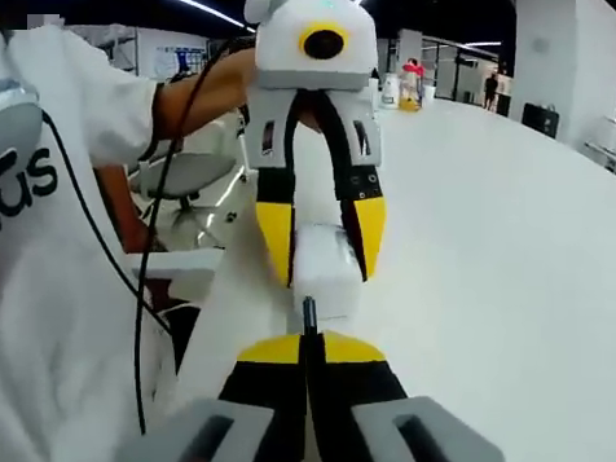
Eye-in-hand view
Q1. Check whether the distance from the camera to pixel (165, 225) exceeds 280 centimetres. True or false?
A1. False

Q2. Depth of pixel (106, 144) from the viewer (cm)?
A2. 27.4 centimetres

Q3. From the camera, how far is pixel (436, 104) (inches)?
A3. 46.4 inches

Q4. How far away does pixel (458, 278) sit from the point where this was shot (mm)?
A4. 178 millimetres

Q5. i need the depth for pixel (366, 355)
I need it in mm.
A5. 92 millimetres

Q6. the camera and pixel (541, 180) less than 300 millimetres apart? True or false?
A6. False

